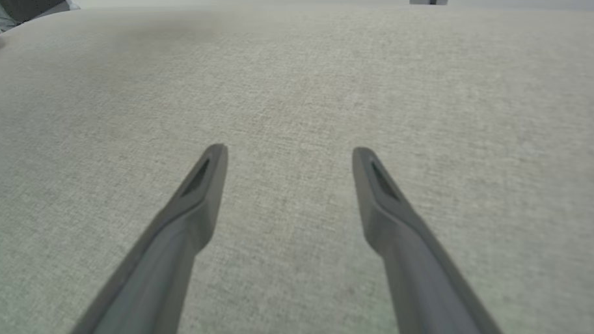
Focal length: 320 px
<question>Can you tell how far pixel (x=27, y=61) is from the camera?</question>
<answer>31.2 cm.</answer>
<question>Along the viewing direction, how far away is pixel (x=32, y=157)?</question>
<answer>19.4 cm.</answer>
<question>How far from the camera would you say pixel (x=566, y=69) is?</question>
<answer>18.2 cm.</answer>
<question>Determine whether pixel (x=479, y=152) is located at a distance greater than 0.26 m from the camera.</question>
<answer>No.</answer>
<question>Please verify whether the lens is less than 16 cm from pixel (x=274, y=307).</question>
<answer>Yes.</answer>
